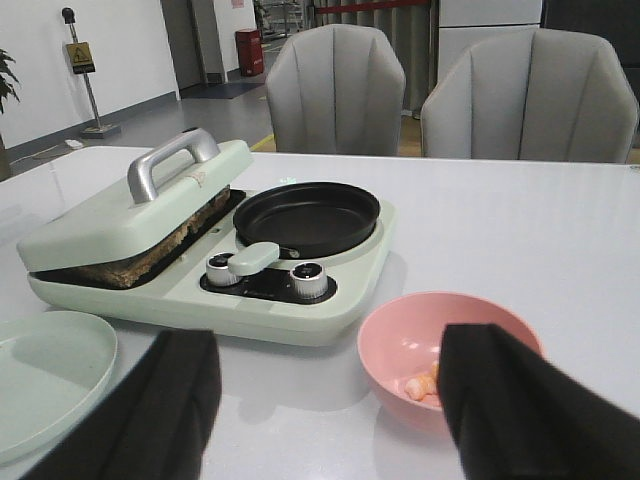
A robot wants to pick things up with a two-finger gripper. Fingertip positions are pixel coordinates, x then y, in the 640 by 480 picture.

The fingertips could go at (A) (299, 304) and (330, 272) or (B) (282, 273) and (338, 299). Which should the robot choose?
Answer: A

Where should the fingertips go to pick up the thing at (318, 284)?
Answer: [[283, 306], [334, 269]]

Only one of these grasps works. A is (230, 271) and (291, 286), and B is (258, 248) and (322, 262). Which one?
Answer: A

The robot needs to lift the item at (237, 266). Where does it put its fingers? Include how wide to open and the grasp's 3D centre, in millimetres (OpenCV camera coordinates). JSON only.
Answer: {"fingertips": [[224, 273], [295, 284]], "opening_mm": 72, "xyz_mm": [-52, 45, 440]}

